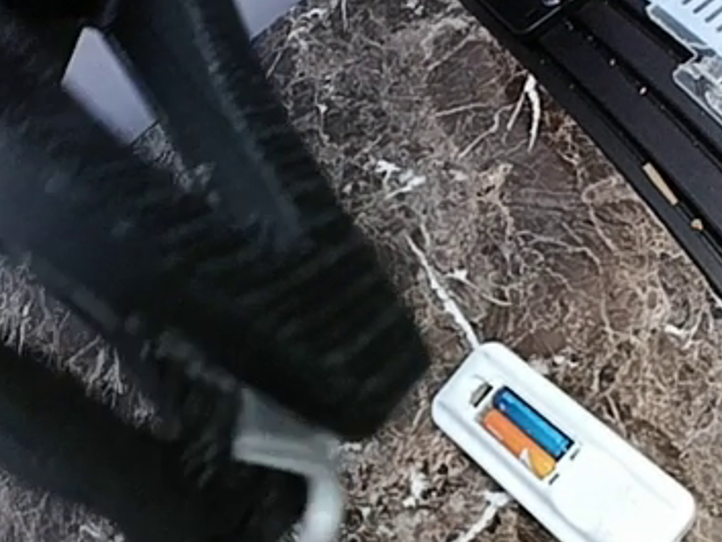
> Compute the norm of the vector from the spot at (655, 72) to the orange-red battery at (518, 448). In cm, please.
22 centimetres
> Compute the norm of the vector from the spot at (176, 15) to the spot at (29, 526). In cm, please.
52 centimetres
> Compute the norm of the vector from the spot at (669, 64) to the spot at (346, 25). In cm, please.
28 centimetres
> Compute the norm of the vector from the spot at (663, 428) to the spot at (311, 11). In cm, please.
46 centimetres
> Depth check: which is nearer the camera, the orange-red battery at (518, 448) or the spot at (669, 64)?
the orange-red battery at (518, 448)
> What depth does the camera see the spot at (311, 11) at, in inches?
23 inches
